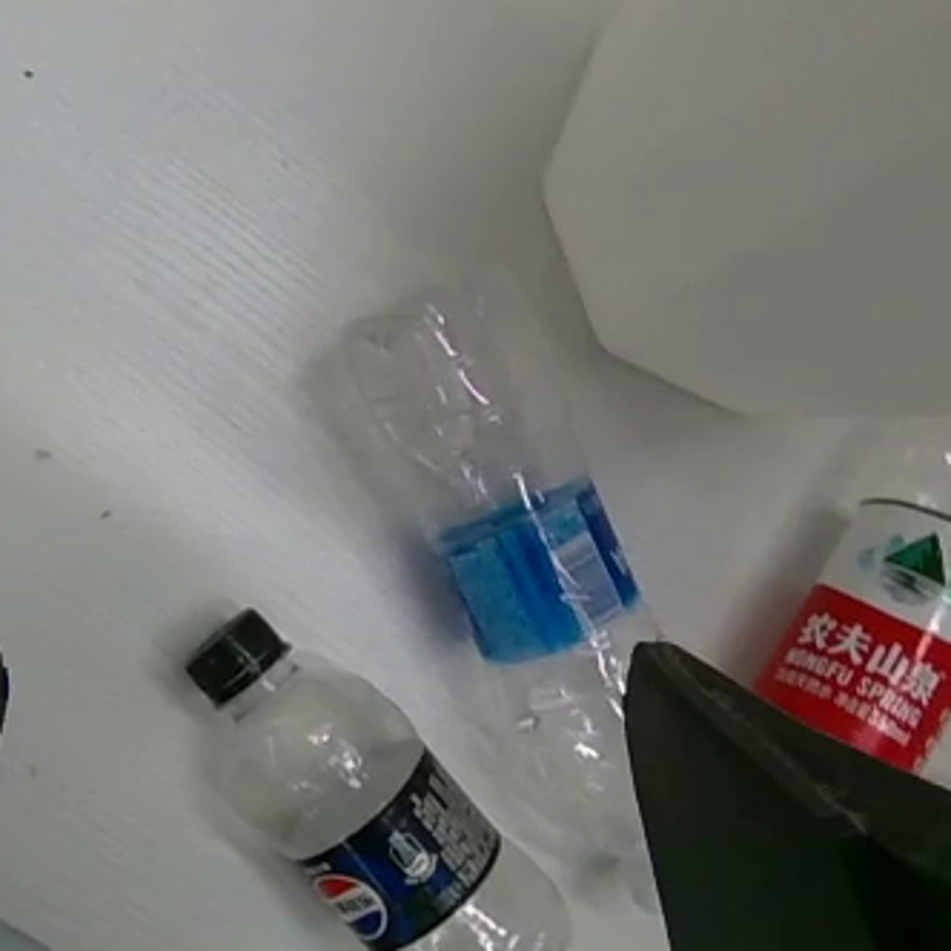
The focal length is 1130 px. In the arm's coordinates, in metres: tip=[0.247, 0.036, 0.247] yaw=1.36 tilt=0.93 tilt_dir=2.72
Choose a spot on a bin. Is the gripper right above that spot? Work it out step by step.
Bin: at (943, 127)
Going straight down, the gripper lands at: (147, 597)
Gap right in the picture ≈ 0.123 m
Gap up in the picture ≈ 0.093 m
Picture right, in the arm's axes = (cos(yaw), sin(yaw)) = (cos(1.36), sin(1.36)) = (0.209, 0.978)
Picture up, in the arm's axes = (-sin(yaw), cos(yaw)) = (-0.978, 0.209)
Move = gap right · picture right + gap up · picture up = 0.123 · (0.209, 0.978) + 0.093 · (-0.978, 0.209) = (-0.065, 0.140) m
New position = tip + move = (0.247, 0.036) + (-0.065, 0.140) = (0.182, 0.176) m
Length of the move = √((-0.065)² + 0.140²) = 0.154 m
Lined up (within 0.02 m)? 0.154 ≥ 0.02, so no
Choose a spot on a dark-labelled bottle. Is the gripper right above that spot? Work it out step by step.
Dark-labelled bottle: at (385, 829)
Going straight down, the gripper lands at: (147, 597)
Gap right in the picture ≈ 0.067 m
Gap up in the picture ≈ -0.070 m
Picture right, in the arm's axes = (cos(yaw), sin(yaw)) = (cos(1.36), sin(1.36)) = (0.209, 0.978)
Picture up, in the arm's axes = (-sin(yaw), cos(yaw)) = (-0.978, 0.209)
Move = gap right · picture right + gap up · picture up = 0.067 · (0.209, 0.978) + (-0.070) · (-0.978, 0.209) = (0.082, 0.051) m
New position = tip + move = (0.247, 0.036) + (0.082, 0.051) = (0.329, 0.087) m
Length of the move = √(0.082² + 0.051²) = 0.097 m
Lined up (within 0.02 m)? 0.097 ≥ 0.02, so no
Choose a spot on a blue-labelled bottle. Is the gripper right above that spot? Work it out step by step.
Blue-labelled bottle: at (514, 557)
Going straight down, the gripper lands at: (147, 597)
Gap right in the picture ≈ 0.107 m
Gap up in the picture ≈ 0.014 m
Picture right, in the arm's axes = (cos(yaw), sin(yaw)) = (cos(1.36), sin(1.36)) = (0.209, 0.978)
Picture up, in the arm's axes = (-sin(yaw), cos(yaw)) = (-0.978, 0.209)
Move = gap right · picture right + gap up · picture up = 0.107 · (0.209, 0.978) + 0.014 · (-0.978, 0.209) = (0.009, 0.108) m
New position = tip + move = (0.247, 0.036) + (0.009, 0.108) = (0.256, 0.144) m
Length of the move = √(0.009² + 0.108²) = 0.108 m
Lined up (within 0.02 m)? 0.108 ≥ 0.02, so no
